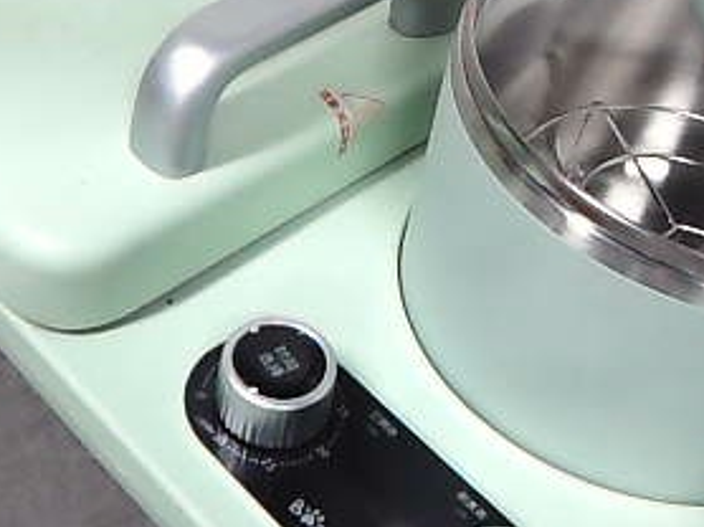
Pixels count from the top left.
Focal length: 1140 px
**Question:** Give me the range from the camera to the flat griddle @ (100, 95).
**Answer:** 0.360 m

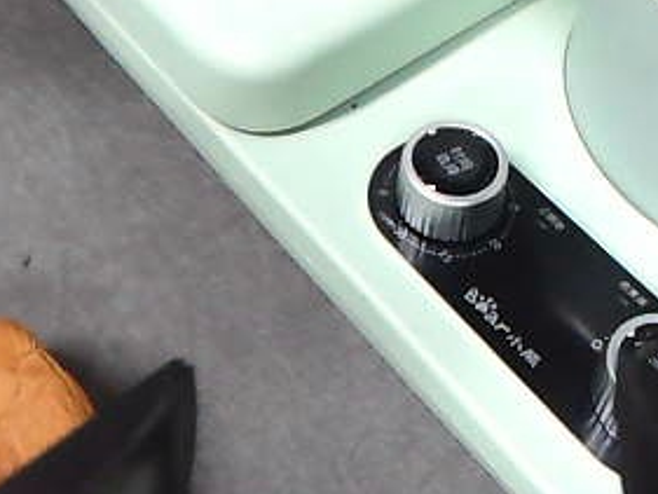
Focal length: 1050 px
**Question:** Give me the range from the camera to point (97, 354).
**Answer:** 0.368 m

